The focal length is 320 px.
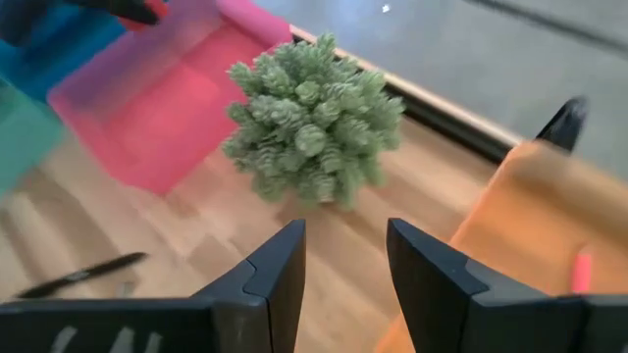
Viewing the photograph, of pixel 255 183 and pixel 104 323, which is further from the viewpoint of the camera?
pixel 255 183

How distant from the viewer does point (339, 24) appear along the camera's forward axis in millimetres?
1708

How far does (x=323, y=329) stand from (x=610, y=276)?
0.817 feet

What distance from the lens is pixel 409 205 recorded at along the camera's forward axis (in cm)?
32.4

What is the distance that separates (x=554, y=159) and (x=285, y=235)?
267 millimetres

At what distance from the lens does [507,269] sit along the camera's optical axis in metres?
0.282

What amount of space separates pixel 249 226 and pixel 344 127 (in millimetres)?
167

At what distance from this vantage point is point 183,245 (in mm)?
343

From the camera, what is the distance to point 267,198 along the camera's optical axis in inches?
10.53

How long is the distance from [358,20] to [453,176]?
1.604m

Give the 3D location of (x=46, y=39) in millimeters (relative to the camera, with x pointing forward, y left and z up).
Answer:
(516, 449, 225)

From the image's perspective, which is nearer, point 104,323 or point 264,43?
point 104,323

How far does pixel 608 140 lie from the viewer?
1191 mm

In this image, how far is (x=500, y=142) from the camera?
0.323m

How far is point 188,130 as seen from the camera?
40.8 cm

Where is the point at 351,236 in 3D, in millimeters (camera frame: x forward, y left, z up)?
(319, -31, -60)

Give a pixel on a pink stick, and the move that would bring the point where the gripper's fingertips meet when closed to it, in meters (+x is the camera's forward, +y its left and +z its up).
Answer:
(583, 272), offset (0.160, -0.214, -0.063)

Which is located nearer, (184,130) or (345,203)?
(345,203)
